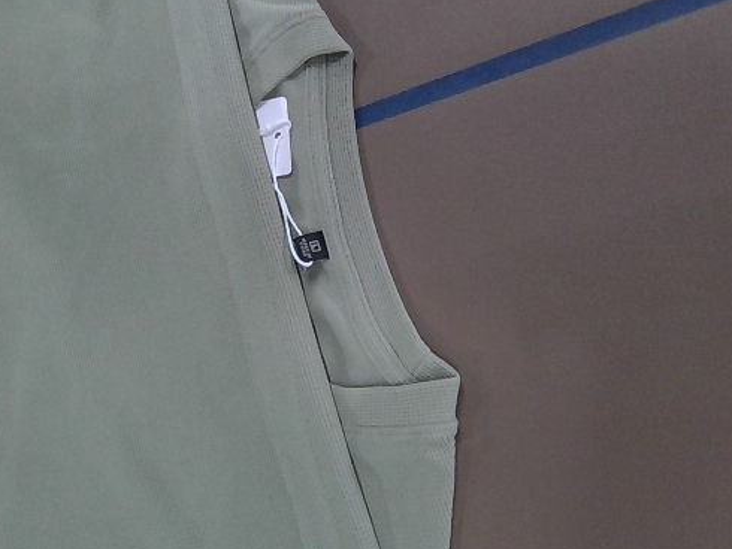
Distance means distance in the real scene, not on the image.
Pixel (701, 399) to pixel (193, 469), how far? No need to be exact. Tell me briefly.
distance from pixel (701, 399) to pixel (193, 469) is roughly 10 inches
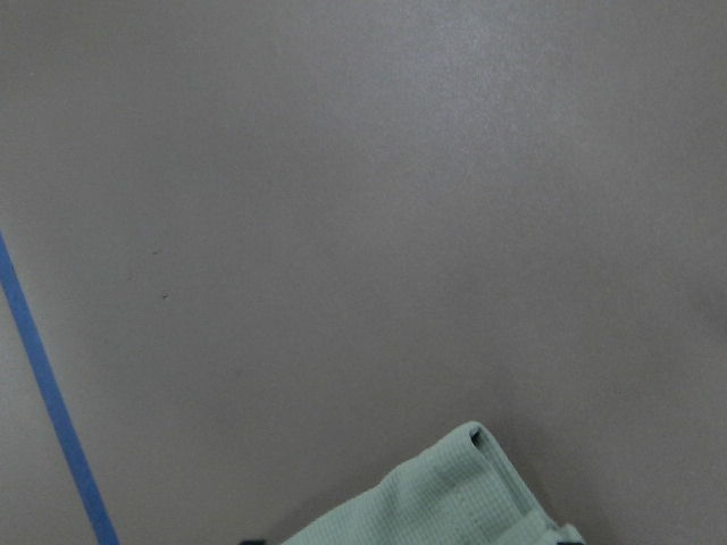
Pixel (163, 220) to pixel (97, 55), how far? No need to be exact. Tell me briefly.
distance from pixel (163, 220) to pixel (97, 55) is roughly 4 inches
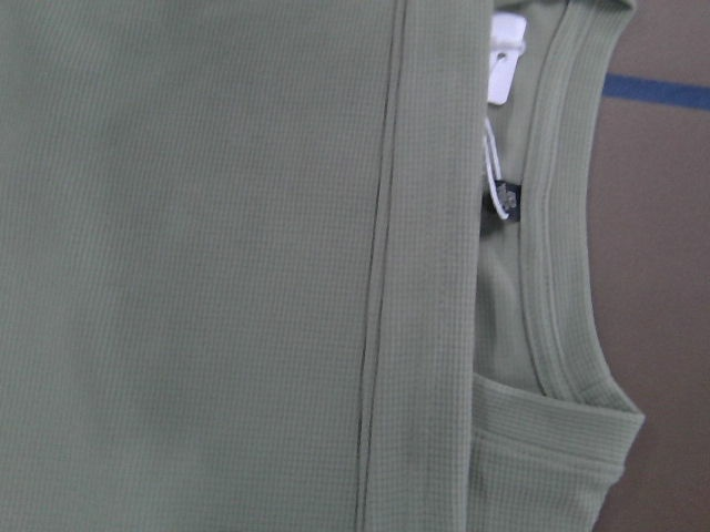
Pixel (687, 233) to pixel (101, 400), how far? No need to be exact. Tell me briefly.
distance from pixel (687, 233) to pixel (101, 400) is roughly 9 inches
